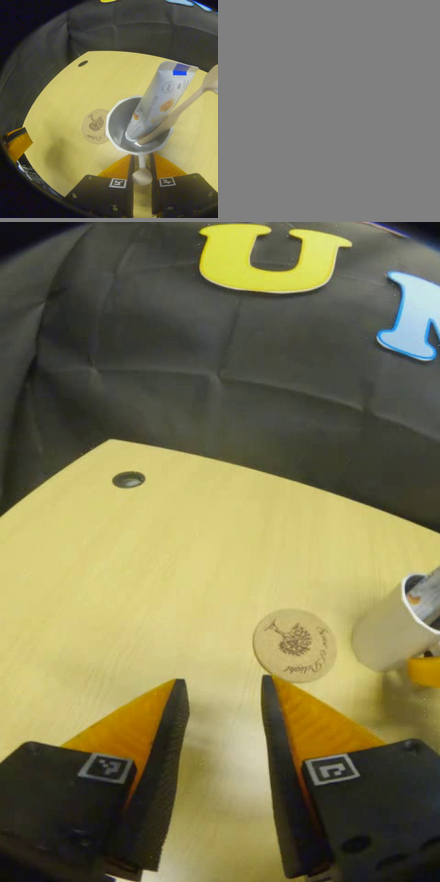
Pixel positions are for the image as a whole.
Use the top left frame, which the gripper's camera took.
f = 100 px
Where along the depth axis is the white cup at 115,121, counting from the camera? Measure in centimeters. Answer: Around 14.1 cm.
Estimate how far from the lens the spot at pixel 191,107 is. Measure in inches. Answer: Depth: 6.8 in.
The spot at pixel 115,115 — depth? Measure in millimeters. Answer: Somewhere near 137 mm.
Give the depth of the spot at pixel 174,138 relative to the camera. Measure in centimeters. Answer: Estimated at 15.7 cm.
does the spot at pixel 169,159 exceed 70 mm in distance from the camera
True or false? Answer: True.
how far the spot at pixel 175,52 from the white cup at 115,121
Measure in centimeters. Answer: Roughly 39.9 cm in a straight line.
